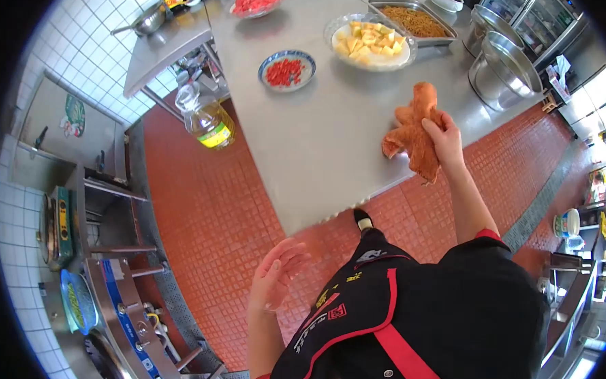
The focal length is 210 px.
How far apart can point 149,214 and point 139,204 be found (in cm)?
15.4

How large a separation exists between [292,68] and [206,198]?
1153 mm

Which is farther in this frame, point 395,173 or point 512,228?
point 512,228

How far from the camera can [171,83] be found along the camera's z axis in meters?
2.041

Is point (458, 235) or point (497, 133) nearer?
point (458, 235)

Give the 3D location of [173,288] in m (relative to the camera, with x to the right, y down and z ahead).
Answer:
(-1.068, 0.777, 1.335)

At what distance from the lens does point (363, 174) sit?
555mm

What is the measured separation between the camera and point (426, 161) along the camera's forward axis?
1.155ft

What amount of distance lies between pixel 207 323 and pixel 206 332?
9.9 centimetres

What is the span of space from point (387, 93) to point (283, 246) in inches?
22.32

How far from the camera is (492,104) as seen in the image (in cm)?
51.1

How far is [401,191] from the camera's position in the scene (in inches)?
49.89

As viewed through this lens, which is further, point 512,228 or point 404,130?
point 512,228

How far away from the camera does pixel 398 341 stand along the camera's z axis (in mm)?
159

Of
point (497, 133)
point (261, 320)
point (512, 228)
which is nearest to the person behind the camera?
point (261, 320)

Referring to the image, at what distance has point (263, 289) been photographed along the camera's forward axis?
330 mm

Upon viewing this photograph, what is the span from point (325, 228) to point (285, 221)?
0.781 metres

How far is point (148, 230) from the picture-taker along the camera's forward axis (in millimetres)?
1430

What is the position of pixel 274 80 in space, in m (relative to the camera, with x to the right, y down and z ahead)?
(-0.092, -0.333, 0.581)

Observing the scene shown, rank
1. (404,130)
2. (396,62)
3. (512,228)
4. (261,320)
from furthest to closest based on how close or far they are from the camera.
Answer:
(512,228) > (396,62) > (404,130) > (261,320)

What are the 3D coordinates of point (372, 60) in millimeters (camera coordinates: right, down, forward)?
(192, -374, 501)

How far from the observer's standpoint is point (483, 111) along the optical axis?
1.751 feet

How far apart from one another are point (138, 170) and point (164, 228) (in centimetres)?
70.0
